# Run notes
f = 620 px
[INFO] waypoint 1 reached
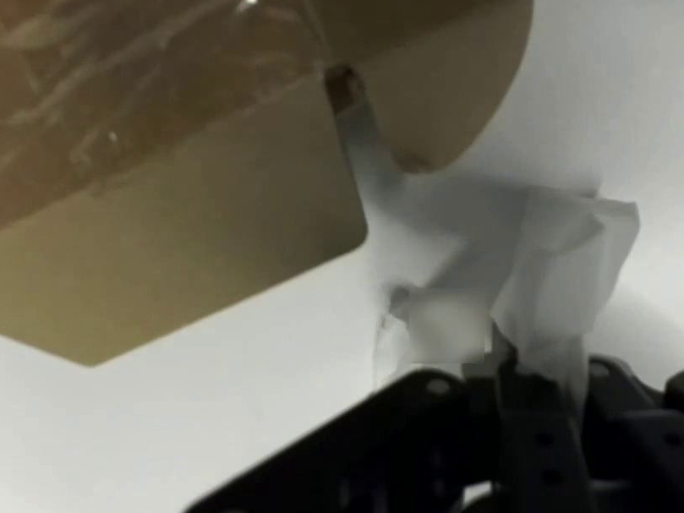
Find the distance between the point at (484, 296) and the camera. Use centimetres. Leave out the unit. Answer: 19.2
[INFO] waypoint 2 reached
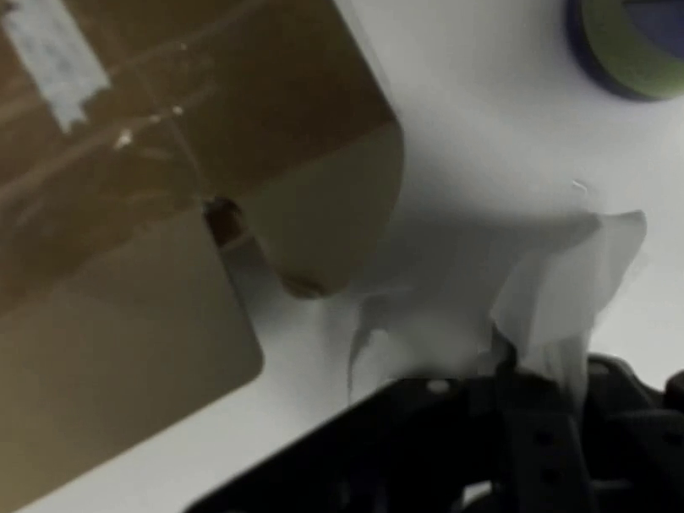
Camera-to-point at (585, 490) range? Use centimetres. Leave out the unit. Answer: 8.2
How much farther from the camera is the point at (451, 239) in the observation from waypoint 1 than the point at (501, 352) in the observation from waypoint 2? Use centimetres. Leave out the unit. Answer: 5.1
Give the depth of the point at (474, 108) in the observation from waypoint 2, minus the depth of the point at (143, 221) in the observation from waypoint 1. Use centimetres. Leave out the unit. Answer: 4.3
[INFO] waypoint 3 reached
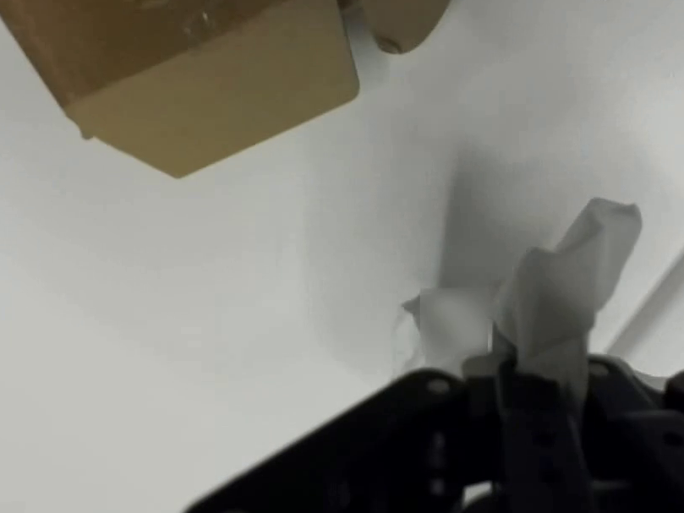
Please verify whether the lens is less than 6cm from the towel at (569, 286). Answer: Nope.
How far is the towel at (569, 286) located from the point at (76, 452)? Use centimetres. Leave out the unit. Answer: 32.7
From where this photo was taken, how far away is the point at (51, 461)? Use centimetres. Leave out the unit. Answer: 37.1
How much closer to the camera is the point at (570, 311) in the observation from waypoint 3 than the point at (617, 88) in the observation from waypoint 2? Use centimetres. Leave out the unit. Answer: 5.0
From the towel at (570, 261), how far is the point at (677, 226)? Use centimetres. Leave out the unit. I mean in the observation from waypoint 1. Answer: 7.7
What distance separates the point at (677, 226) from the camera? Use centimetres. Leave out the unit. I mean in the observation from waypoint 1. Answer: 18.4
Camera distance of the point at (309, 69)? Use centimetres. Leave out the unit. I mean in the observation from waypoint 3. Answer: 22.3
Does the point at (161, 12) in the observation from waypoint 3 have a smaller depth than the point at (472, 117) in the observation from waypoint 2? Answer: Nope.
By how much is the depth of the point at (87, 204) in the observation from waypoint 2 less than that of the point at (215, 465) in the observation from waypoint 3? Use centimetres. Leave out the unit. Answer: 24.4
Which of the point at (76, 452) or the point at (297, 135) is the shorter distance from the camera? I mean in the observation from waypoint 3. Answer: point at (297, 135)
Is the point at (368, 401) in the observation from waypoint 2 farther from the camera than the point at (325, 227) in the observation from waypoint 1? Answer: Nope.
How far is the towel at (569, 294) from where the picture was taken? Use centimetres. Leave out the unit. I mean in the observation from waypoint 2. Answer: 13.5
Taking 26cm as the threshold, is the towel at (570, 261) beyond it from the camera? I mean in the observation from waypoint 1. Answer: Nope.
